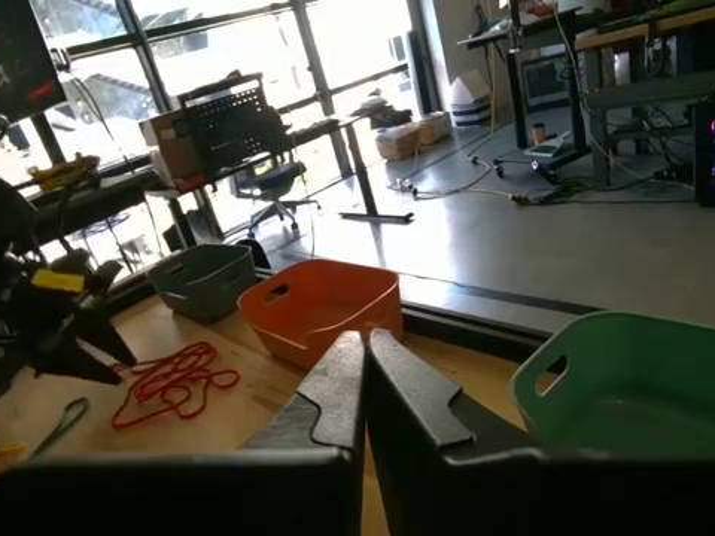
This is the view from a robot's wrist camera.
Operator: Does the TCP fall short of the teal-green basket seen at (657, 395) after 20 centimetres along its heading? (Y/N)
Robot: N.
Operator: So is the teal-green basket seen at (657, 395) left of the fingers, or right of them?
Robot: Right.
